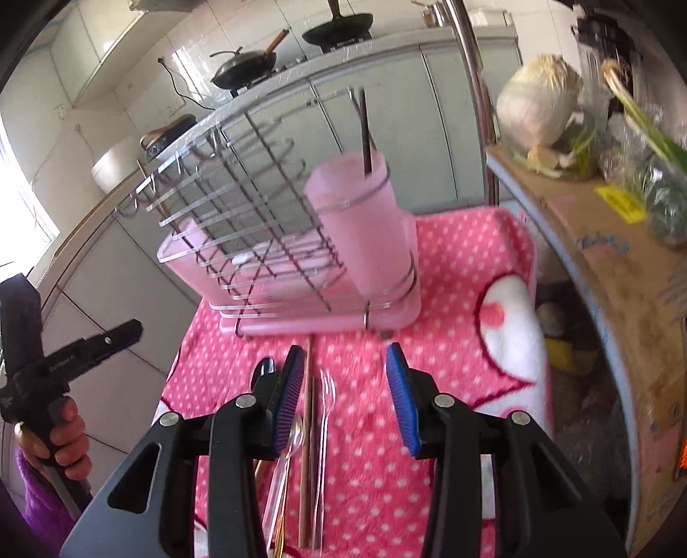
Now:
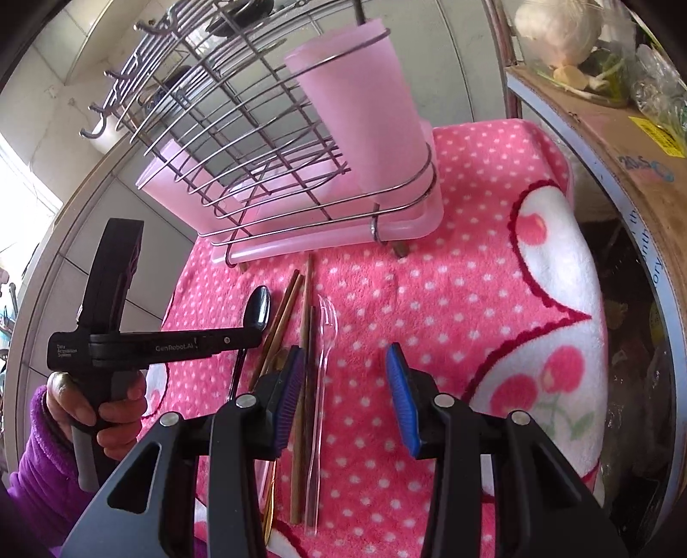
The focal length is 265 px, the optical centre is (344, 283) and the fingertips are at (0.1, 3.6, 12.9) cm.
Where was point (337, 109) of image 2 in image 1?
[343, 236]
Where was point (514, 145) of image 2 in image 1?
[484, 237]
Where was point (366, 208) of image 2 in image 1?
[359, 302]
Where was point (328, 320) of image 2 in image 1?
[328, 389]
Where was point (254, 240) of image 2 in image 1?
[262, 318]
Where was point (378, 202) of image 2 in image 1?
[370, 299]
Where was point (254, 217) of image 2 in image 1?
[263, 299]
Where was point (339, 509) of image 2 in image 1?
[340, 534]
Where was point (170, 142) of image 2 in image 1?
[190, 220]
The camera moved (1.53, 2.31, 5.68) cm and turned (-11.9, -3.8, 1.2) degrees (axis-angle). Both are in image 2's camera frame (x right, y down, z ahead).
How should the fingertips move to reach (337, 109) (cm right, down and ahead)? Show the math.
In image 1: (343, 236)
Lens distortion: too large to triangulate
Estimated depth ≈ 12.4 cm
Right of the camera ≈ -0.4 cm
Down from the camera ≈ -9.6 cm
From the fingertips = (right, down, depth) − fingertips = (-0.4, -9.6, 12.4) − (0.1, 3.6, 12.9) = (-0.5, -13.2, -0.5) cm
Between the fingers? no
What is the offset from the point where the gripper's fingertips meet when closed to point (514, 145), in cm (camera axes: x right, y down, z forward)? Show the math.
In image 1: (484, 237)
Lens distortion: too large to triangulate
Estimated depth ≈ 20.1 cm
Right of the camera ≈ 17.2 cm
Down from the camera ≈ -14.0 cm
From the fingertips = (right, down, depth) − fingertips = (17.2, -14.0, 20.1) − (0.1, 3.6, 12.9) = (17.1, -17.6, 7.2) cm
Between the fingers? no
